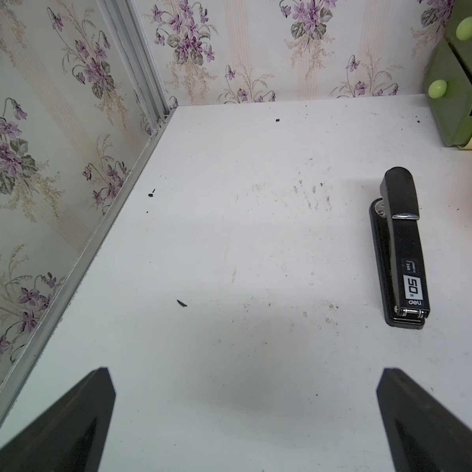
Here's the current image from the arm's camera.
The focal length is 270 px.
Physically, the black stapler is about 0.15 metres in length.
